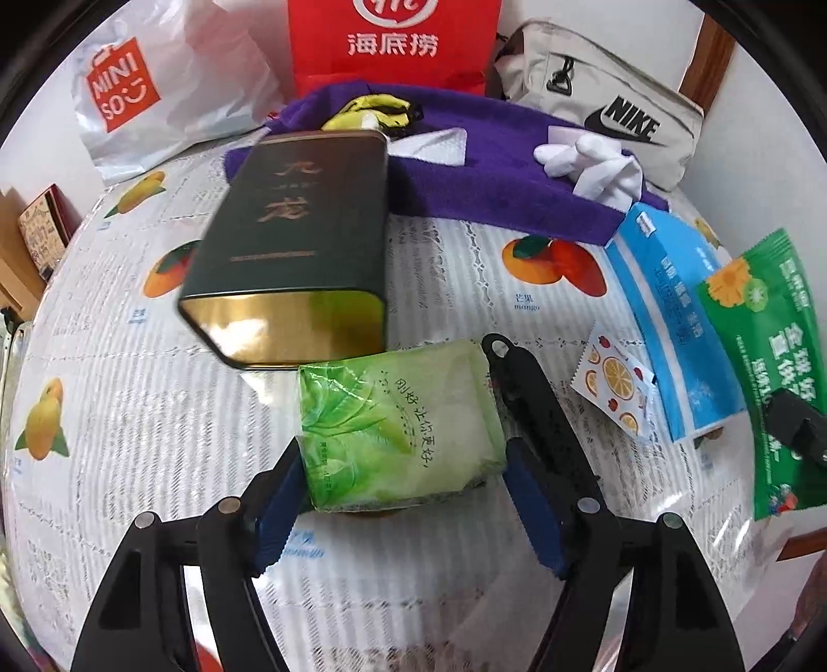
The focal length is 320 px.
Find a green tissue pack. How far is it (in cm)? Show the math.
Pixel: (398, 429)
Edges: (385, 352), (413, 505)
Span in pixels = √((413 − 385)² + (505 − 352)²) = 156 px
Real span ≈ 5.5 cm
Distance from the camera = focal length × real span / span in pixels = 320 × 5.5 / 156 = 11.3 cm
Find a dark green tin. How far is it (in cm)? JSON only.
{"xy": [295, 243], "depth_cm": 9.9}
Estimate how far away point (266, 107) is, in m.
0.248
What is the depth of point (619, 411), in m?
0.139
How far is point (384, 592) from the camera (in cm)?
10.4
